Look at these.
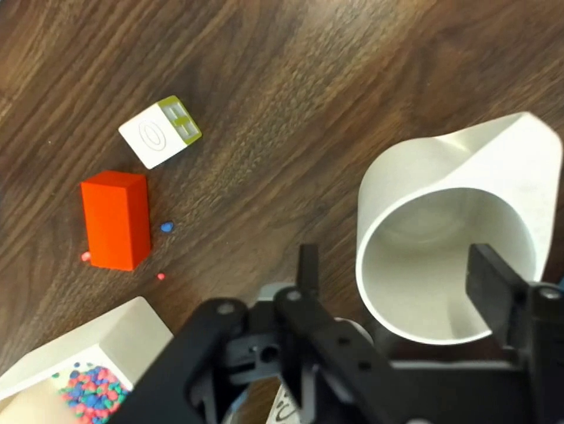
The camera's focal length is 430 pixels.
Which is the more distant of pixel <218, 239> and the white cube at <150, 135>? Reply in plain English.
Pixel <218, 239>.
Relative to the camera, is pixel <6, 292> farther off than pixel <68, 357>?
Yes.
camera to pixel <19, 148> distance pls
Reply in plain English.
32.4 centimeters.
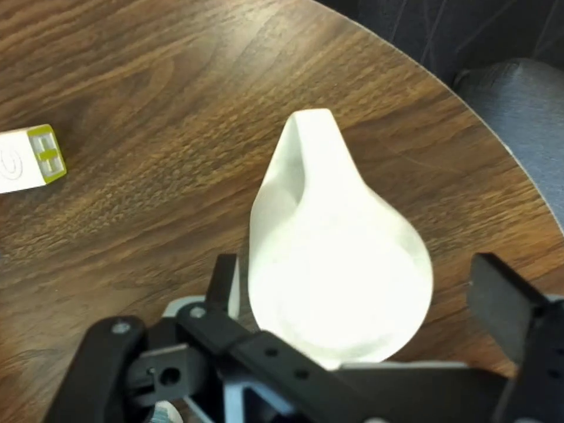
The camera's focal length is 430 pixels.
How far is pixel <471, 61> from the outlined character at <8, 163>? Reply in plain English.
My estimate is 138.9 centimeters.
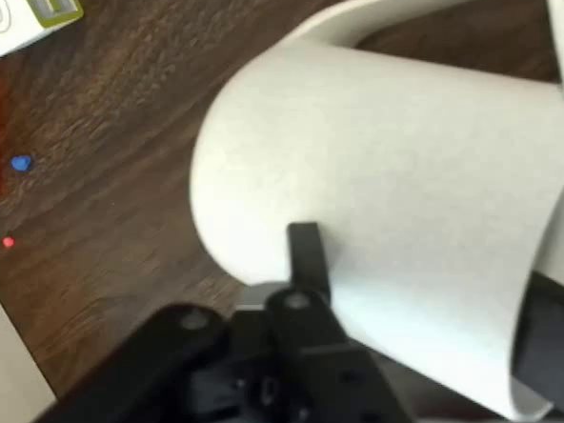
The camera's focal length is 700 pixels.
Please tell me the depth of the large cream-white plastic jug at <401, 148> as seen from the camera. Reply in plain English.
15.5 centimeters, roughly.
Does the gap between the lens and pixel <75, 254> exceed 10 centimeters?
Yes.
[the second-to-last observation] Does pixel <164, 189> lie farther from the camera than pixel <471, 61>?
No.
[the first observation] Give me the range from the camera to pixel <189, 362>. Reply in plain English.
Close to 9.7 centimeters.
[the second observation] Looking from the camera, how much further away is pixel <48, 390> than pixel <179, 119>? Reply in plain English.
Pixel <48, 390> is farther by 4.7 centimeters.
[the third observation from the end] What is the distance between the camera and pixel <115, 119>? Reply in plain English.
It's 30.3 centimeters away.
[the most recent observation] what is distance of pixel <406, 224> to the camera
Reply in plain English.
Estimated at 15.1 centimeters.
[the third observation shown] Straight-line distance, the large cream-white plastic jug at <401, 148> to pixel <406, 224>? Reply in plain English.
I'd say 1.7 centimeters.
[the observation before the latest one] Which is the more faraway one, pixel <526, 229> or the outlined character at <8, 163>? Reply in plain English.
Pixel <526, 229> is further away.
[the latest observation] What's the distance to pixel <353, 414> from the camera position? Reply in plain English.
That's 9.2 centimeters.
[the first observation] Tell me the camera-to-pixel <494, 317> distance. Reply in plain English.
Somewhere near 13.7 centimeters.
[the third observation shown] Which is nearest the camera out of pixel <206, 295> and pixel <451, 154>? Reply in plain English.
Pixel <451, 154> is the nearer one.
